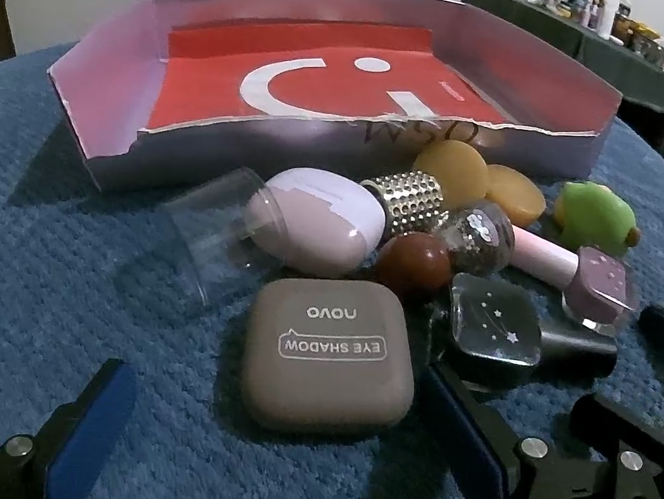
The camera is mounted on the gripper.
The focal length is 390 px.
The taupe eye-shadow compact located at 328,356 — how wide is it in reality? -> I'd say 47 millimeters.
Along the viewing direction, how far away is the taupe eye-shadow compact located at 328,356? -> Looks like 104 millimeters.
